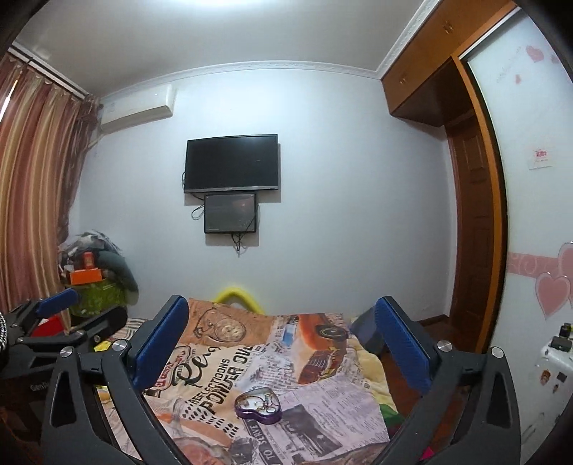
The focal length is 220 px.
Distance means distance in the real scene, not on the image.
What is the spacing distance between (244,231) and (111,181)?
1.406 metres

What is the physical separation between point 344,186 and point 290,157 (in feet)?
1.570

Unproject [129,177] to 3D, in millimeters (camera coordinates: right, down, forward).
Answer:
(-1352, -528, 1607)

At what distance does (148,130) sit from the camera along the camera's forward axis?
5.256ft

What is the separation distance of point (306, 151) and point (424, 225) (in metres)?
1.254

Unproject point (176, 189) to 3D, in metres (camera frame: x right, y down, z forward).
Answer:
(-0.839, -0.384, 1.631)

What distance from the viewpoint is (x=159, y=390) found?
388mm

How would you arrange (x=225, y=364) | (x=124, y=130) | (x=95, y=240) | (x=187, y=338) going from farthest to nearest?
(x=124, y=130), (x=95, y=240), (x=187, y=338), (x=225, y=364)

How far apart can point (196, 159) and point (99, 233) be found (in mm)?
1076

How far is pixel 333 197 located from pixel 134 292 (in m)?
1.893

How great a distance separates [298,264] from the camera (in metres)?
1.677

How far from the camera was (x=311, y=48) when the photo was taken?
1.393 metres

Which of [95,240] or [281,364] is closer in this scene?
[281,364]

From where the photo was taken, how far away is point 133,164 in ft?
5.270

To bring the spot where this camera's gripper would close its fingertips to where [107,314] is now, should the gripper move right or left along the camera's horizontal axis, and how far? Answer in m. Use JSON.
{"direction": "left", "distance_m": 0.123}

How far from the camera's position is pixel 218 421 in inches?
12.53

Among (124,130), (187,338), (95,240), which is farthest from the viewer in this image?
(124,130)

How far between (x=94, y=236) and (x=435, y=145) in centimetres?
325.2

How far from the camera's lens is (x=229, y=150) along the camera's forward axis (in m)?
1.570

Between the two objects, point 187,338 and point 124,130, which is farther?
point 124,130

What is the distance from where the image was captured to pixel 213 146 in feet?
5.133

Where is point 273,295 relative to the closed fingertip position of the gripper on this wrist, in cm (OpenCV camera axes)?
(-5.1, 42.4, 154.9)

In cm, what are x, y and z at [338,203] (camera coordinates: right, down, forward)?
(46.0, -26.0, 167.3)

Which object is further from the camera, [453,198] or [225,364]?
[453,198]

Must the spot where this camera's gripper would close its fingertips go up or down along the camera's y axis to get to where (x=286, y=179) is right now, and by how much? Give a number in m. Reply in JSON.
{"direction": "up", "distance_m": 0.472}

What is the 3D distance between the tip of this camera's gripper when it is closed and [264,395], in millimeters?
447

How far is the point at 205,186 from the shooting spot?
5.146 feet
